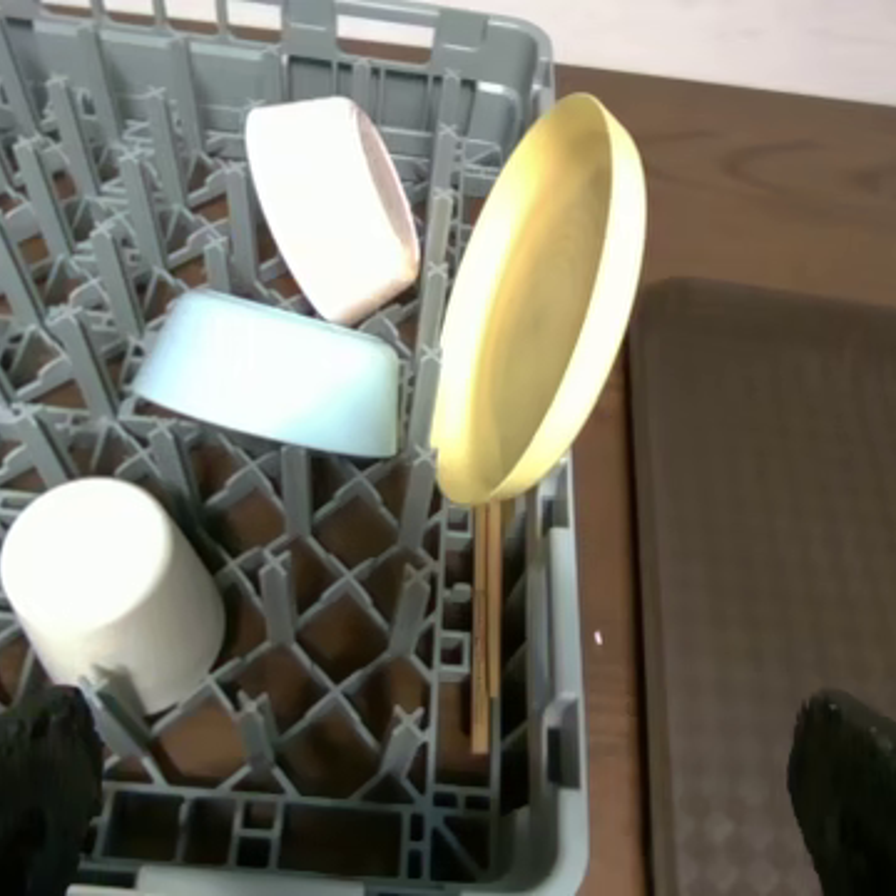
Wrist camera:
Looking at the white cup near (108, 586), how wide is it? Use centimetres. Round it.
It's about 6cm across.
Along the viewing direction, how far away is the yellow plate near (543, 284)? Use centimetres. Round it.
Its depth is about 39cm.
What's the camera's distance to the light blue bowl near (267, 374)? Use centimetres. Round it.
I'd say 31cm.
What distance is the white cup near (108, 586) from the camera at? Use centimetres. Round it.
Estimated at 27cm.
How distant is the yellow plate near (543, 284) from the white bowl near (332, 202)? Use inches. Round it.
Straight line: 4in.
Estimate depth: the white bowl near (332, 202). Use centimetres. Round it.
Roughly 37cm.
